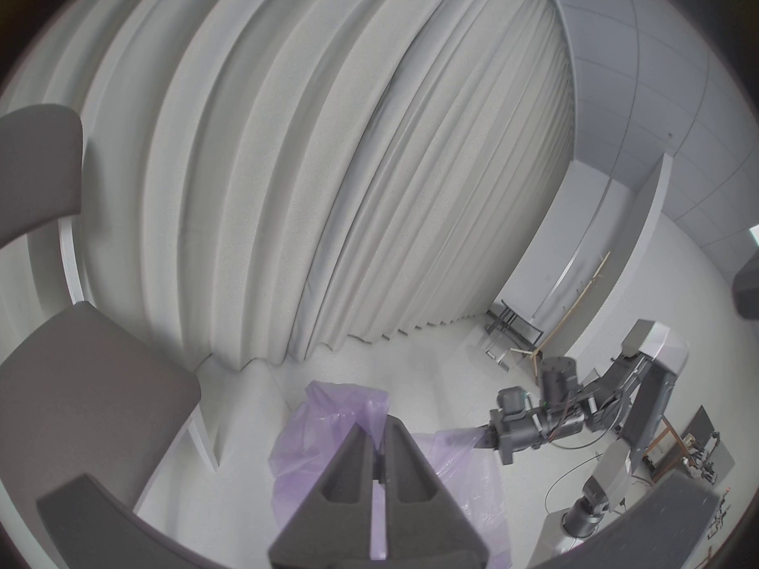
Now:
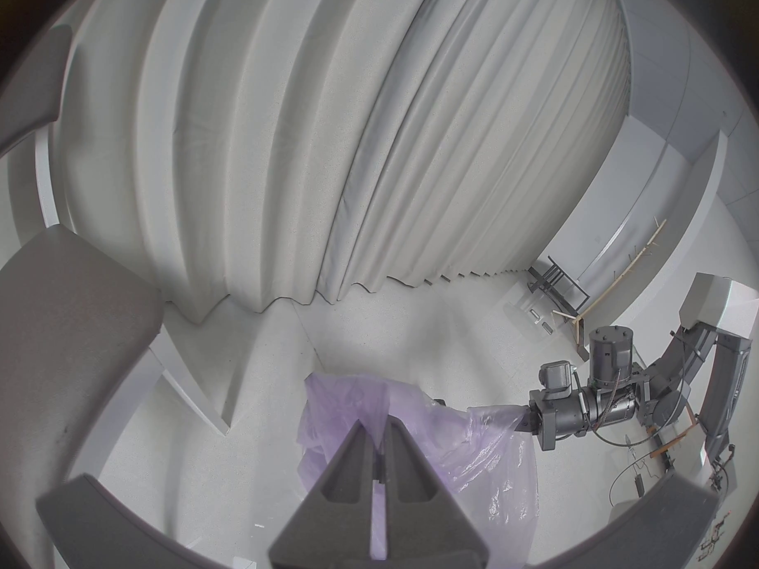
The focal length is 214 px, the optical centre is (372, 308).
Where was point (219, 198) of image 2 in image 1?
[209, 280]
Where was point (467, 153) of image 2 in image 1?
[411, 231]
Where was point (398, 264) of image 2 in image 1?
[358, 323]
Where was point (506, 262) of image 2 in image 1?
[461, 309]
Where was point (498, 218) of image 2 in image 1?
[446, 276]
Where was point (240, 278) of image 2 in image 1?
[223, 342]
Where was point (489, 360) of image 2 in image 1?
[443, 403]
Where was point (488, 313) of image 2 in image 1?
[444, 359]
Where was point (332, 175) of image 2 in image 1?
[298, 266]
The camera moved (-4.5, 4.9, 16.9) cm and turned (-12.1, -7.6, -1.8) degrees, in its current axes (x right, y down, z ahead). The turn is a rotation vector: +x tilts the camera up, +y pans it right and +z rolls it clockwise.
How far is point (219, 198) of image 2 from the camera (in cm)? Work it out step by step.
Same point in image 1: (209, 280)
Lens distortion: too large to triangulate
Depth ≈ 42.6 cm
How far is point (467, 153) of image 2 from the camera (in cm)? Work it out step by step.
Same point in image 1: (411, 231)
Lens distortion: too large to triangulate
Depth ≈ 66.5 cm
